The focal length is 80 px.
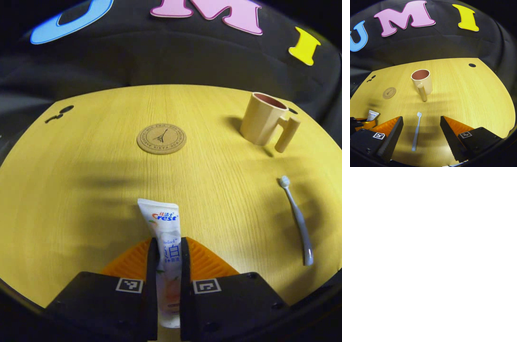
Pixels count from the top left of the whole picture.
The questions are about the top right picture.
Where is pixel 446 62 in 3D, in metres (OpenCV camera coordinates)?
(0.100, -0.175, 0.529)

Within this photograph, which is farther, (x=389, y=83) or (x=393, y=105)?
(x=389, y=83)

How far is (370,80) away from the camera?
0.49m

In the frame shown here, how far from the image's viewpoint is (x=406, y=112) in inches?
10.14

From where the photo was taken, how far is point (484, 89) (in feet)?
0.98

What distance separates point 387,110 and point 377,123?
0.09 metres

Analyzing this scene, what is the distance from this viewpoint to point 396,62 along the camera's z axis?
55.4cm

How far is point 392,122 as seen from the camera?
10.3cm

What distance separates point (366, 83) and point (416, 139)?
67.7 cm

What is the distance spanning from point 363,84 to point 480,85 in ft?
2.92

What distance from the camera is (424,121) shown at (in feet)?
0.73

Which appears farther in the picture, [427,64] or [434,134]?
[427,64]

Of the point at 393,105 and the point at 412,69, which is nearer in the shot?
the point at 393,105

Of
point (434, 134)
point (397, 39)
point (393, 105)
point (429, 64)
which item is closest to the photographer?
point (434, 134)

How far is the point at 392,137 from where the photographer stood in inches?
2.40

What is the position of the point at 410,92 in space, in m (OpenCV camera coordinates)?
(-0.110, 0.050, 0.342)

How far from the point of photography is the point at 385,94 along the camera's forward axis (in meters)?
0.34

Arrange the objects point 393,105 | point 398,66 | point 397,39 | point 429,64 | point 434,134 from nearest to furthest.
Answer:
point 434,134
point 393,105
point 397,39
point 429,64
point 398,66

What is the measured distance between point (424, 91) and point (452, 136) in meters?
0.18

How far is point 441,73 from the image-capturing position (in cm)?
43.0

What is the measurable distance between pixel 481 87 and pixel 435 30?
0.45 meters

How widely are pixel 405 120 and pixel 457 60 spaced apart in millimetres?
558

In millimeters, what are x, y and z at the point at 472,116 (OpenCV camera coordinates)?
(147, 127, 216)
